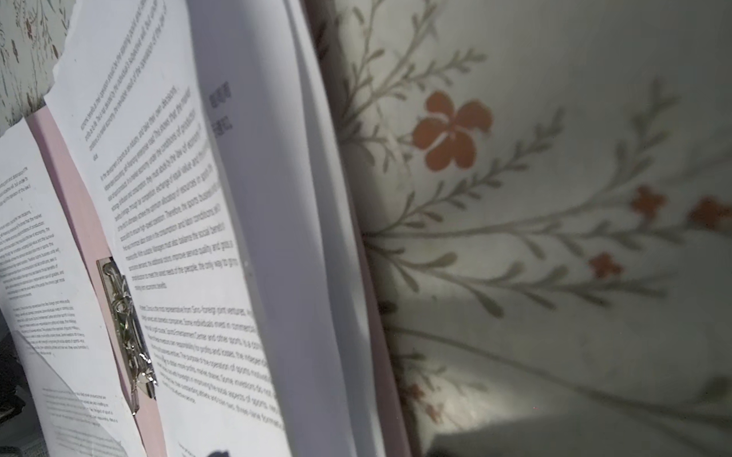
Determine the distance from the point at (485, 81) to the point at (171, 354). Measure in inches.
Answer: It comes to 7.2 in.
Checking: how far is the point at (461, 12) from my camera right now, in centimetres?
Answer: 6.9 cm from the camera.
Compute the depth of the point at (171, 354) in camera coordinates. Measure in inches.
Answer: It's 7.1 in away.
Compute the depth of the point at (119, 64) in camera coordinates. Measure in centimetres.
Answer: Around 14.5 cm.
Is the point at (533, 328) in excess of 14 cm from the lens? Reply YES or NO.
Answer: NO
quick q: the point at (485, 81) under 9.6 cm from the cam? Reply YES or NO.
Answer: YES
